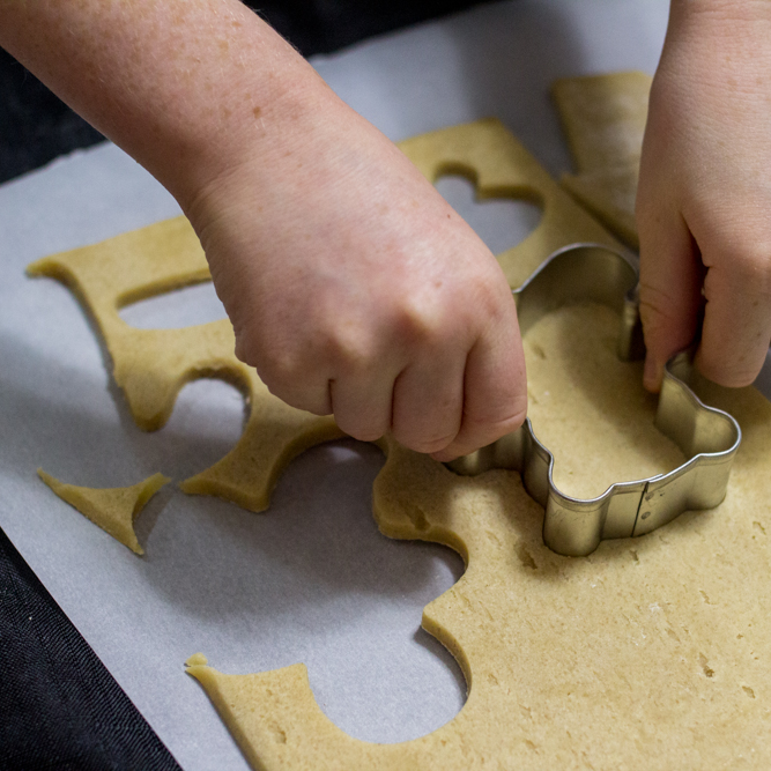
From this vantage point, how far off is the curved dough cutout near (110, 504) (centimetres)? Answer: About 36.9 centimetres.
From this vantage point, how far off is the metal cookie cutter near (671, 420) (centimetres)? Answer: About 37.4 centimetres.
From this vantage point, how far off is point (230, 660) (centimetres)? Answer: About 35.0 centimetres.
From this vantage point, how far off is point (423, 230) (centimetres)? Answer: About 31.2 centimetres.
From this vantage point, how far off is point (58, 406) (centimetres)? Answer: About 40.0 centimetres.
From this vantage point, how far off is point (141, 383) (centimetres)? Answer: About 39.3 centimetres.
